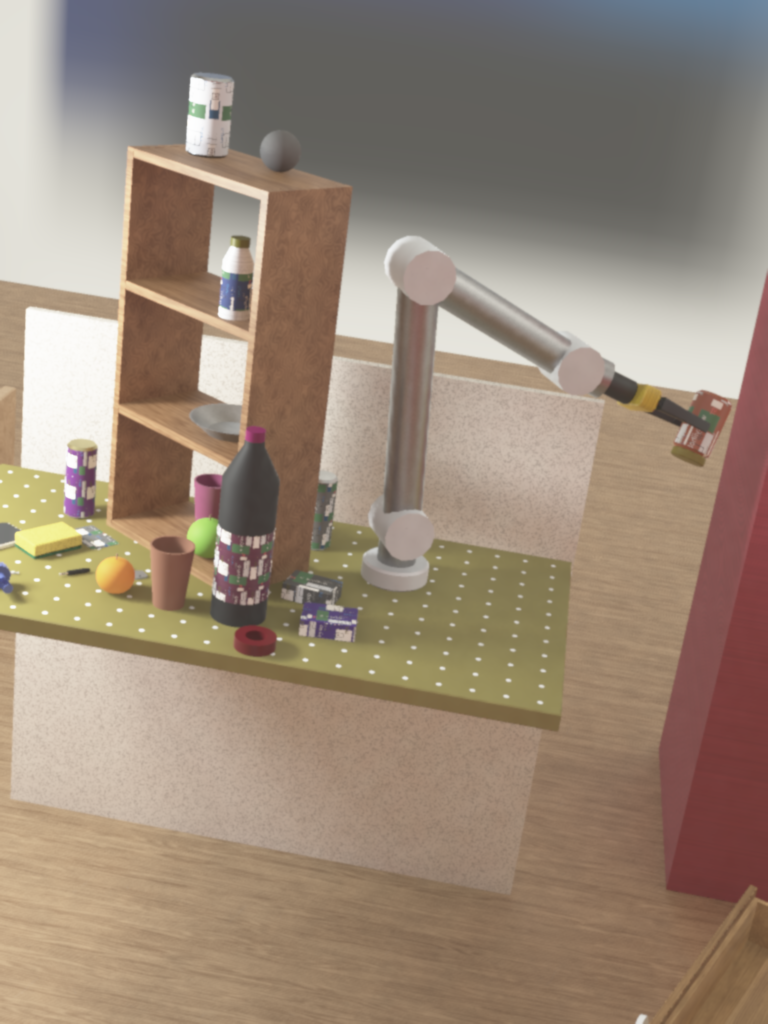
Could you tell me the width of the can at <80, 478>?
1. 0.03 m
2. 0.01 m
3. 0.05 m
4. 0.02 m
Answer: 3
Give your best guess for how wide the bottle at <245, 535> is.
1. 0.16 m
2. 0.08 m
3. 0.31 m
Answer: 2
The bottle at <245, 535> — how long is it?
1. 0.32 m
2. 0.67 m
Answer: 1
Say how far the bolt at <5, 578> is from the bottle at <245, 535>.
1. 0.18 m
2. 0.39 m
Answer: 2
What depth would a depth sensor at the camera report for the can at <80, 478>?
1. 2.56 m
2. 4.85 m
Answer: 1
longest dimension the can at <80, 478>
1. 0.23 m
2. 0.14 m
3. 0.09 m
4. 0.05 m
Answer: 2
